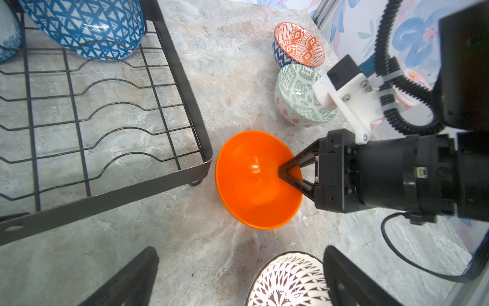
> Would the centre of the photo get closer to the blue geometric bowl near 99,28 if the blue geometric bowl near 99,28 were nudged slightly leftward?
No.
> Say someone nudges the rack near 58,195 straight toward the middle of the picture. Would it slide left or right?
Right.
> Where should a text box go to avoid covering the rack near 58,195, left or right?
Right.
